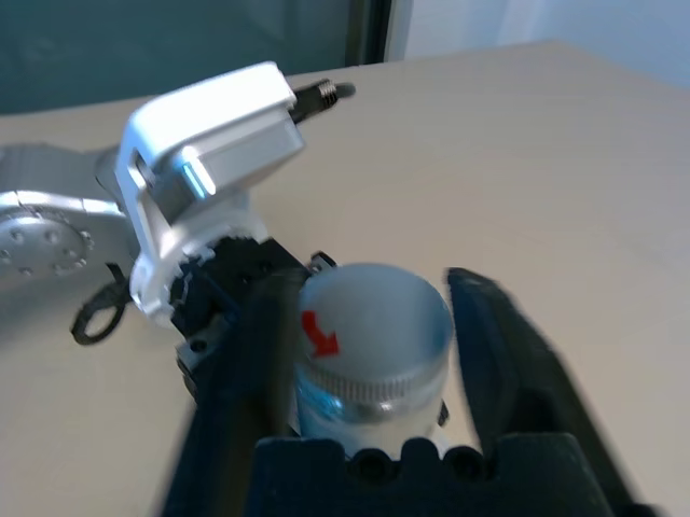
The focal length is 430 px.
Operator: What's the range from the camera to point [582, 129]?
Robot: 617mm
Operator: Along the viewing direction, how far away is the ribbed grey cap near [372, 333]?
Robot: 118mm
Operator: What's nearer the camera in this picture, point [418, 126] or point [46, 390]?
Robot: point [46, 390]
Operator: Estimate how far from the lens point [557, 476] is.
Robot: 58mm
